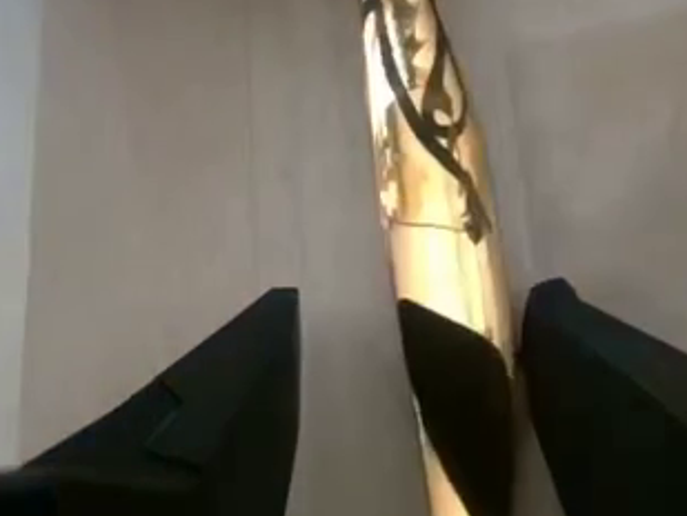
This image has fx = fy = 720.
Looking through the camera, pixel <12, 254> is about 13.5 cm away.
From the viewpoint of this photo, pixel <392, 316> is 11.3 cm away.
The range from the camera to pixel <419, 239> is 10.6 cm.
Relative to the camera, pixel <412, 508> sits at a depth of 10.5 cm.
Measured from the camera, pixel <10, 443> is 12.8 cm away.
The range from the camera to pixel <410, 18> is 11.3 cm.
